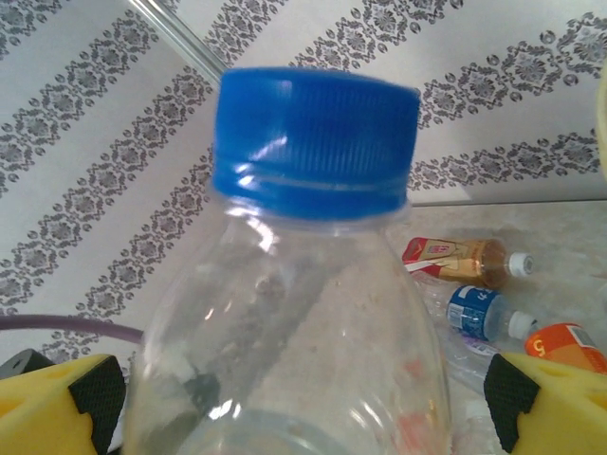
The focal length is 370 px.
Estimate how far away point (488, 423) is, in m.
0.405
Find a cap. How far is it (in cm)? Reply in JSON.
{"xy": [522, 261], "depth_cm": 45.0}
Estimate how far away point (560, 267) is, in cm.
45.8
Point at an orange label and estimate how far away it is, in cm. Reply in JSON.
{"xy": [448, 260], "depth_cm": 51.6}
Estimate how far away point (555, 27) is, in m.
0.359
